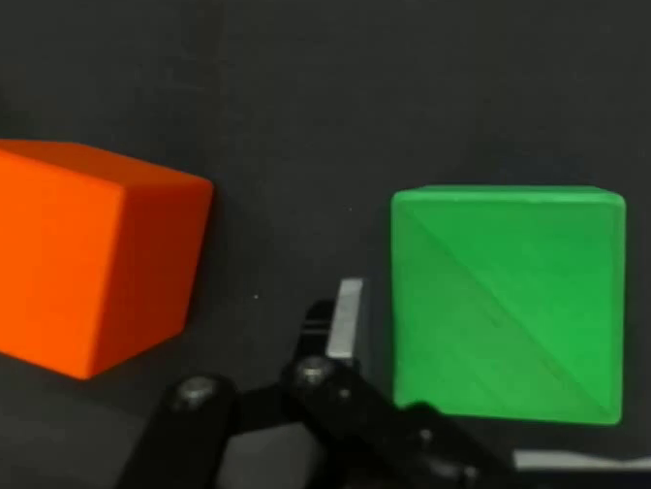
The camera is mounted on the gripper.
- Which horizontal direction does the green cube at (x=506, y=252) take toward the red block at (x=71, y=223) in this image, right or left?
= left
- Is a gripper opening of 5 inches wide enough to fit around the green cube at (x=506, y=252)? Return a boolean.
= true
